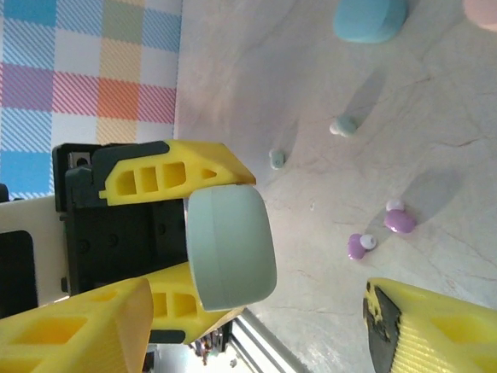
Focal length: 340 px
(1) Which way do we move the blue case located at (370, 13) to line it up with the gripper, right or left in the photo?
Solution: left
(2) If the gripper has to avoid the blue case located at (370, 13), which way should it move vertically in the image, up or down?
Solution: down
